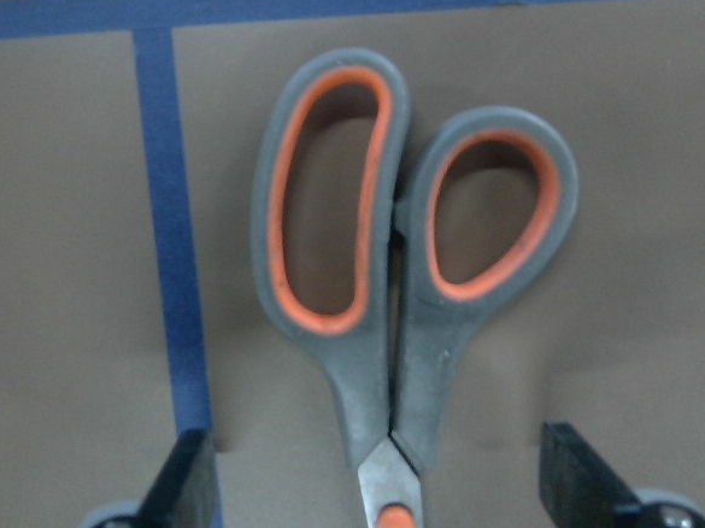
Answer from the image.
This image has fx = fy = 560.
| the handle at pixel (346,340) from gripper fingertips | 4 cm. |
